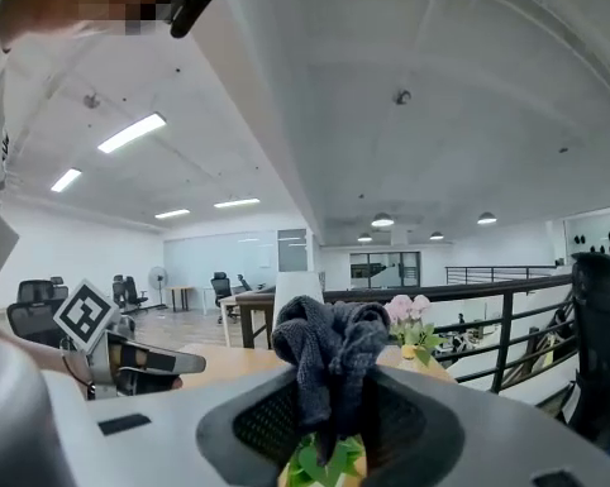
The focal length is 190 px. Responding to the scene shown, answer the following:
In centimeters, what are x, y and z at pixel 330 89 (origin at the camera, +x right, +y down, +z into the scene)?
(24.0, -184.3, 198.4)

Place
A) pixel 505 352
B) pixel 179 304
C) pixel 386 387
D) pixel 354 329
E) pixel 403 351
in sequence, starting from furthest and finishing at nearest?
pixel 179 304, pixel 505 352, pixel 403 351, pixel 354 329, pixel 386 387

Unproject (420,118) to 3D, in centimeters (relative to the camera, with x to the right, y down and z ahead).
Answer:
(156.5, -186.0, 222.4)

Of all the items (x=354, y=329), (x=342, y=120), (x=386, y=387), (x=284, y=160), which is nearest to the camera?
(x=386, y=387)

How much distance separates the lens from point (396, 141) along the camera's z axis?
2.74 metres

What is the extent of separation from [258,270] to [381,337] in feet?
17.09

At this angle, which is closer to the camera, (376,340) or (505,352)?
(376,340)

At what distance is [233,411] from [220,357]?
917mm

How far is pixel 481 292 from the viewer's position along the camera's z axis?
755mm

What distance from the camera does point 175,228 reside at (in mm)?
5400

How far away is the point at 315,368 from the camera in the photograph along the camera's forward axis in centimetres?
8.0

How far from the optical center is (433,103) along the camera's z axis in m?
1.93

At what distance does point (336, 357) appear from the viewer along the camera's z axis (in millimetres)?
80

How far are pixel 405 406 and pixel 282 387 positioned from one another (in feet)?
0.17

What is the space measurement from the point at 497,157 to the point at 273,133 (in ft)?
13.23

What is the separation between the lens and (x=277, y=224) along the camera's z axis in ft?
17.01

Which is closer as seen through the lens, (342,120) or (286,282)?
(286,282)

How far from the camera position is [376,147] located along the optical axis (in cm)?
294.0

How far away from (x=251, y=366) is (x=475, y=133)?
3.97m

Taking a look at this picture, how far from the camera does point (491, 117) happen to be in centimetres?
176.9

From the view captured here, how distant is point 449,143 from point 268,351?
12.536 feet

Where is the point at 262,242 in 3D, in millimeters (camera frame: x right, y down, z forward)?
(-1132, -42, 5154)

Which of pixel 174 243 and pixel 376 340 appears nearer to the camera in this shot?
pixel 376 340
